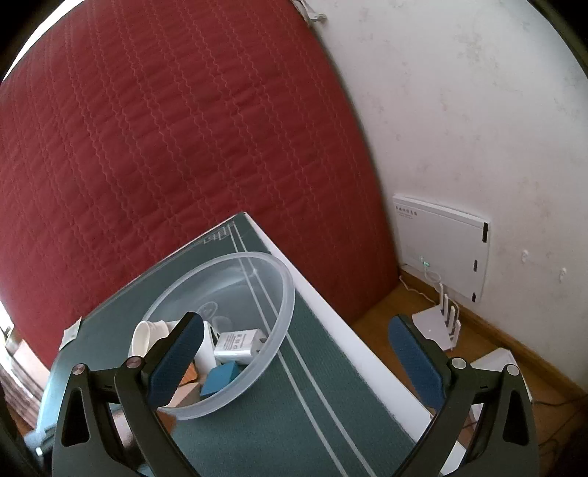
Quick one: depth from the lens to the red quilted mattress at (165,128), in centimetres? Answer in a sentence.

From where the picture was taken, the red quilted mattress at (165,128) is about 47.3 centimetres away.

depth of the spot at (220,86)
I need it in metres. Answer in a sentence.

Along the camera's viewing axis, the spot at (220,86) is 0.490 metres out.

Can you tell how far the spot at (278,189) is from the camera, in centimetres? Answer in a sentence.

Looking through the camera, the spot at (278,189) is about 65.8 centimetres away.

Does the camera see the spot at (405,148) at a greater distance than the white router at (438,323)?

no

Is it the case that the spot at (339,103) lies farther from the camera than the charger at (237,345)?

yes

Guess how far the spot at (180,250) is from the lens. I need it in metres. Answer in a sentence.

The estimated depth of the spot at (180,250) from the camera is 0.523 metres.

